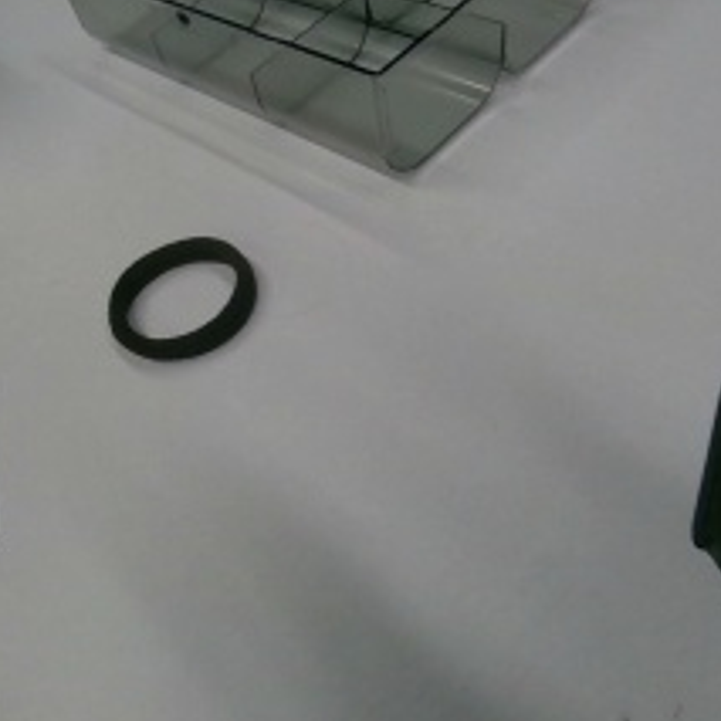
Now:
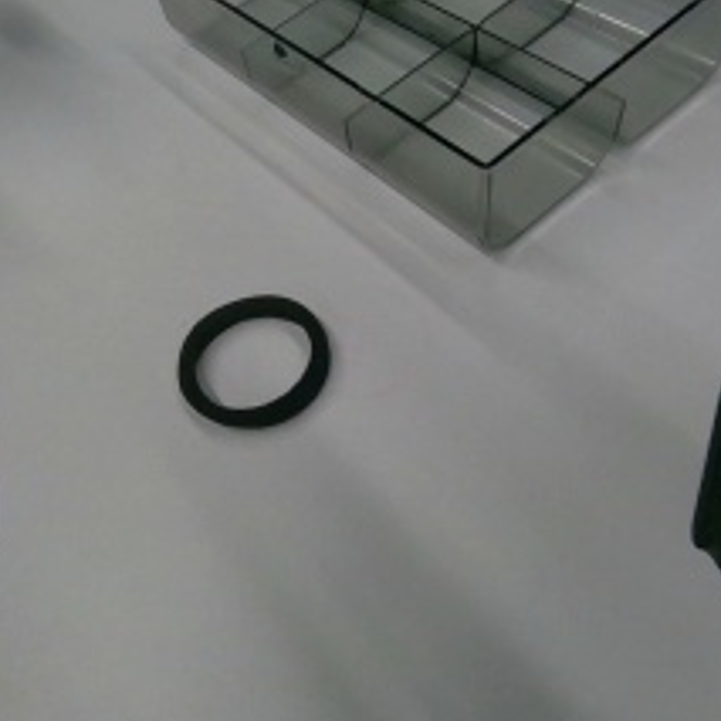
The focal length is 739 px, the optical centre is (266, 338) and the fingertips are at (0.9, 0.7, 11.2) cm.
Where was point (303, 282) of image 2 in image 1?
[226, 226]
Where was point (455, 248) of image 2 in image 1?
[366, 178]
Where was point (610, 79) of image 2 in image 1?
[478, 2]
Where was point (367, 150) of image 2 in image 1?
[279, 108]
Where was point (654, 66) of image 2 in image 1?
[527, 1]
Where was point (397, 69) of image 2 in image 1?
[296, 31]
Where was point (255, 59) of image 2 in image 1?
[167, 46]
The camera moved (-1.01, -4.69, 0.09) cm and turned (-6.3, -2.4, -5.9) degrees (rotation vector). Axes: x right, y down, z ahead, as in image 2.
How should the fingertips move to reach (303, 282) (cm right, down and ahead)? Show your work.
In image 1: (226, 226)
Lens distortion: small
Corrected for the turn = (226, 226) rotated by (6.3, 2.4, 5.9) degrees = (273, 139)
Shift in y = 139 - 282 = -143 px
Pixels from centre = 139 - 338 = -199 px
Depth = (focal length * move down - pixels from centre * move ahead) / shift = (739 * (-4.69) - (-199) * 0.09) / (-143) = (-3465.91 - (-17.91)) / (-143) = -3448 / (-143) = 24.1 cm
Right of the camera = (x - centre x) * depth / focal length = (303 - 266) * 24.1 / 739 = 1.2 cm
Down from the camera = (y - centre y) * depth / focal length = (282 - 338) * 24.1 / 739 = -1.8 cm
From the fingertips = (right, down, depth) - fingertips = (1.2, -1.8, 24.1) - (0.9, 0.7, 11.2) = (0.3, -2.5, 12.9) cm
Would closing now pinch that exact spot? no
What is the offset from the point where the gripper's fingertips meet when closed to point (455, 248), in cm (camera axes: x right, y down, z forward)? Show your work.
In image 1: (366, 178)
Lens distortion: small
Corrected for the turn = (366, 178) rotated by (6.3, 2.4, 5.9) degrees = (422, 102)
Shift in y = 102 - 248 = -146 px
Pixels from centre = 102 - 338 = -236 px
Depth = (focal length * move down - pixels from centre * move ahead) / shift = (739 * (-4.69) - (-236) * 0.09) / (-146) = (-3465.91 - (-21.24)) / (-146) = -3444.67 / (-146) = 23.6 cm
Right of the camera = (x - centre x) * depth / focal length = (455 - 266) * 23.6 / 739 = 6.0 cm
Down from the camera = (y - centre y) * depth / focal length = (248 - 338) * 23.6 / 739 = -2.9 cm
From the fingertips = (right, down, depth) - fingertips = (6.0, -2.9, 23.6) - (0.9, 0.7, 11.2) = (5.1, -3.6, 12.4) cm
Would closing now pinch that exact spot? no
